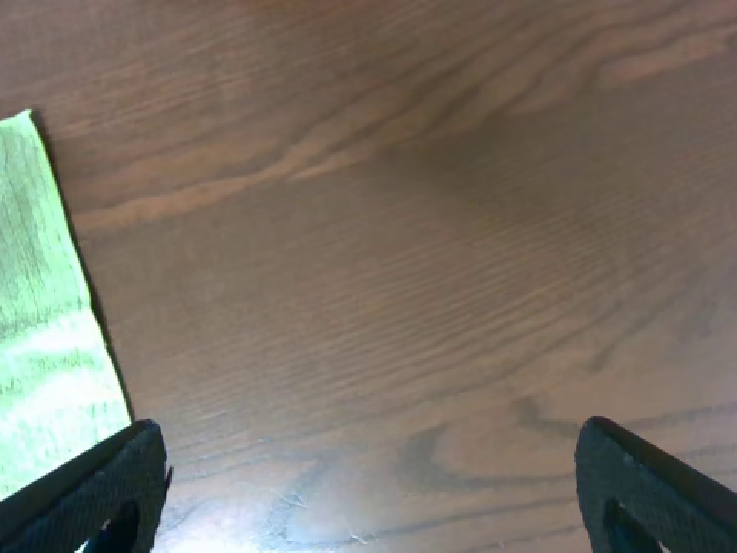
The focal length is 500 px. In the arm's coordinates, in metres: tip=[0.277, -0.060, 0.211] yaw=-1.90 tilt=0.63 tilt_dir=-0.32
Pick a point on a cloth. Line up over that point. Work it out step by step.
Cloth: at (2, 400)
Going straight down, the gripper lands at: (368, 399)
Gap right in the picture ~ -0.233 m
Gap up in the picture ~ -0.002 m
Picture right, in the arm's axes = (cos(yaw), sin(yaw)) = (cos(-1.90), sin(-1.90)) = (-0.323, -0.946)
Picture up, in the arm's axes = (-sin(yaw), cos(yaw)) = (0.946, -0.323)
Move = gap right * picture right + gap up * picture up = -0.233 * (-0.323, -0.946) + (-0.002) * (0.946, -0.323) = (0.073, 0.221) m
Goal = tip + move = (0.277, -0.060) + (0.073, 0.221) = (0.350, 0.161) m
Length of the move = sqrt(0.073**2 + 0.221**2) = 0.233 m
Lined up to begin with (within 0.02 m)? 0.233 >= 0.02, so no
